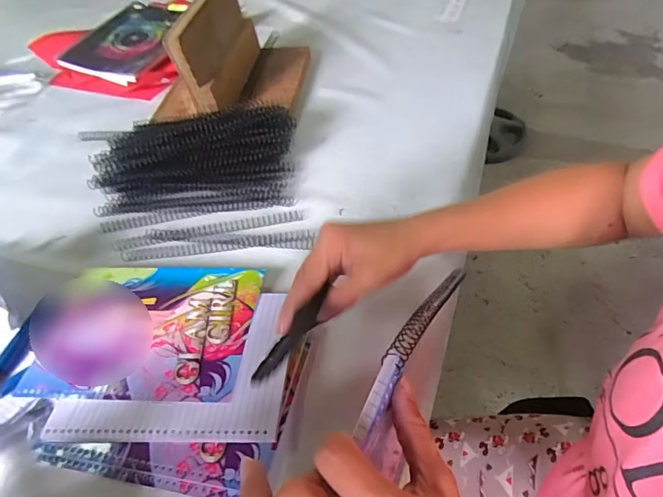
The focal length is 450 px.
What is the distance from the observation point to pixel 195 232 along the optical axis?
53.2 centimetres

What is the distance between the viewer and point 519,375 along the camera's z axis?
1.13m

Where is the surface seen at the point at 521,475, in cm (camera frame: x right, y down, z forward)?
(19.9, 23.7, 42.5)

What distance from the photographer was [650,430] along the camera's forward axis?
0.709 feet

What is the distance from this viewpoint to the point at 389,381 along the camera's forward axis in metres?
0.23

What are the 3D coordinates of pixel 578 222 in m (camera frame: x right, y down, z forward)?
(0.207, -0.022, 0.355)

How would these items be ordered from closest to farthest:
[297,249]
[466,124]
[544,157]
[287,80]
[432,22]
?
[297,249], [466,124], [287,80], [432,22], [544,157]

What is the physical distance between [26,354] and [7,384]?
0.103 feet

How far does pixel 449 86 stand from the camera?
68.5 centimetres

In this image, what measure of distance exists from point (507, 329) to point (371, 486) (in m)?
1.09

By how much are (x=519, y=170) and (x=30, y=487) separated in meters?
1.70

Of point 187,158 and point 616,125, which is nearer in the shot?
point 187,158

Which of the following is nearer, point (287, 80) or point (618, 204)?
point (618, 204)

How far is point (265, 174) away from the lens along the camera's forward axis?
57.1 centimetres

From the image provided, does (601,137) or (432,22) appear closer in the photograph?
(432,22)

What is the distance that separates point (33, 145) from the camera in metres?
0.71

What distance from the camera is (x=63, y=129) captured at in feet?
2.39

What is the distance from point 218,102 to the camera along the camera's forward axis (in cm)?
65.3

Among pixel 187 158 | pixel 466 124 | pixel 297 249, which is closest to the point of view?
pixel 297 249

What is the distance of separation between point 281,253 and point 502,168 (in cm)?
139.5

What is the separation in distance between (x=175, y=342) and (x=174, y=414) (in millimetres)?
70

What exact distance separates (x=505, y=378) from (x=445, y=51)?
82.1 centimetres

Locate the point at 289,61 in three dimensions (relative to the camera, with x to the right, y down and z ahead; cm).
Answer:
(-6.1, -28.8, 74.2)
